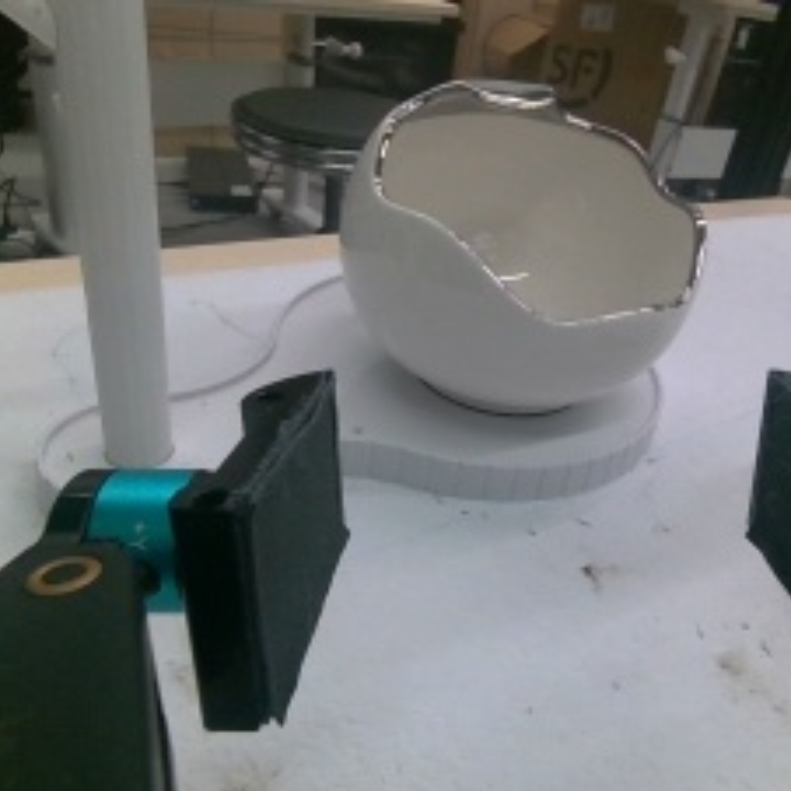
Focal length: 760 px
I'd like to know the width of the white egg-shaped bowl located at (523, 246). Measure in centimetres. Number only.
12.4

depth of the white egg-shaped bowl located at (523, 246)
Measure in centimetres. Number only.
33.5

